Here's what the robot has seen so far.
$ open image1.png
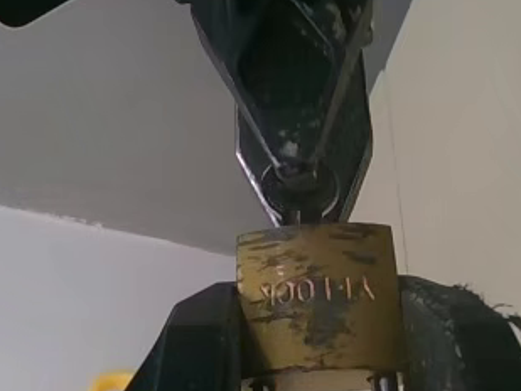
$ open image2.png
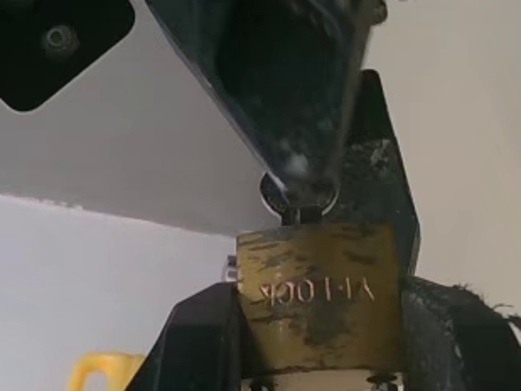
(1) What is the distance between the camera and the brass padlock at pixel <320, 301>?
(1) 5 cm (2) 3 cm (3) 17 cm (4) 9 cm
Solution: 4
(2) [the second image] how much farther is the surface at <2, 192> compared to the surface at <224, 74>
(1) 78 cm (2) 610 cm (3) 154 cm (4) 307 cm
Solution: 1
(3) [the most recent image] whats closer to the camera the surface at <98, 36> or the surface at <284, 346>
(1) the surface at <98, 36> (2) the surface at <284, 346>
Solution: 2
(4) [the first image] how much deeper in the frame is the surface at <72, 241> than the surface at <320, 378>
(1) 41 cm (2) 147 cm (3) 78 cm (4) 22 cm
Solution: 3
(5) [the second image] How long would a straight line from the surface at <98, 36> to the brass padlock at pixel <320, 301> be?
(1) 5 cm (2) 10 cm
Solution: 2
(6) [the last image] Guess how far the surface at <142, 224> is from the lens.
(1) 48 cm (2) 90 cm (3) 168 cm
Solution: 2
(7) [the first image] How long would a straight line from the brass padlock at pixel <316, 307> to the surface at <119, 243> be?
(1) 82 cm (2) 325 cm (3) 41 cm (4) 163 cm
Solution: 1
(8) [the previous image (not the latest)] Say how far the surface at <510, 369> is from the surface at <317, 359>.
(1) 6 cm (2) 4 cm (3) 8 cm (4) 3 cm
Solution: 4
